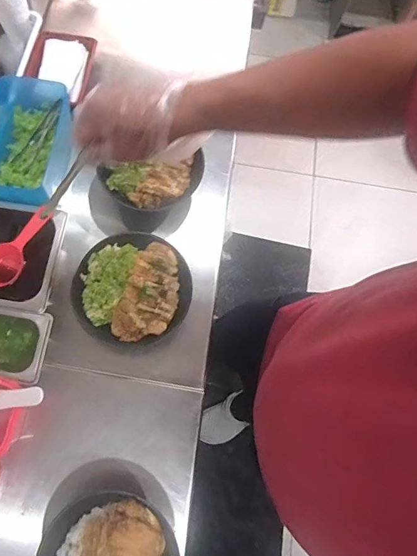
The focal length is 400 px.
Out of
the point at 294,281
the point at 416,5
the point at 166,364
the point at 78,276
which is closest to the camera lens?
the point at 78,276

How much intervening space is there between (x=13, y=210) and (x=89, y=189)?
134mm

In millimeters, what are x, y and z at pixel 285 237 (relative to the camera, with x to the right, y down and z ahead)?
(294, -164, 1637)

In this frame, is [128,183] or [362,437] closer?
[362,437]

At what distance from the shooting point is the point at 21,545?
596 millimetres

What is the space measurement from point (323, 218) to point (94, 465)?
1.27 metres

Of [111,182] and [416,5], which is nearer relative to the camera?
[111,182]

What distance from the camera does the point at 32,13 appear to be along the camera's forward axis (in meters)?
0.74

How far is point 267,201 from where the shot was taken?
1.58 m

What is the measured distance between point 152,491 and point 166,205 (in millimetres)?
445

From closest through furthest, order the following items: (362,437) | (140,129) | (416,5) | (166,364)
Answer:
(362,437) < (140,129) < (166,364) < (416,5)

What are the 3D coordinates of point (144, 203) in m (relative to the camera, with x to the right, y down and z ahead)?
(-0.113, -0.129, 0.671)

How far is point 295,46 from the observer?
1943 millimetres

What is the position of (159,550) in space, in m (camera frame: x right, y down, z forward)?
(-0.068, 0.361, 0.541)

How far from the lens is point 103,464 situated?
2.001 feet

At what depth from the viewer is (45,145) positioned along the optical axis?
0.69 metres

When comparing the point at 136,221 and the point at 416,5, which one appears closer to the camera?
the point at 136,221

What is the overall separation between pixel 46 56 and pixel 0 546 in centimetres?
88.1

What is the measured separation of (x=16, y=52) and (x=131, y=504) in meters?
0.77

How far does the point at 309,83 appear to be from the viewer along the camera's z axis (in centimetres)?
36.5

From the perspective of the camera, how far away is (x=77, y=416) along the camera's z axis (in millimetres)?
628

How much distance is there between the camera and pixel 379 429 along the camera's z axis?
0.29 meters

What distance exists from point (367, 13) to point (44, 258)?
193.9cm
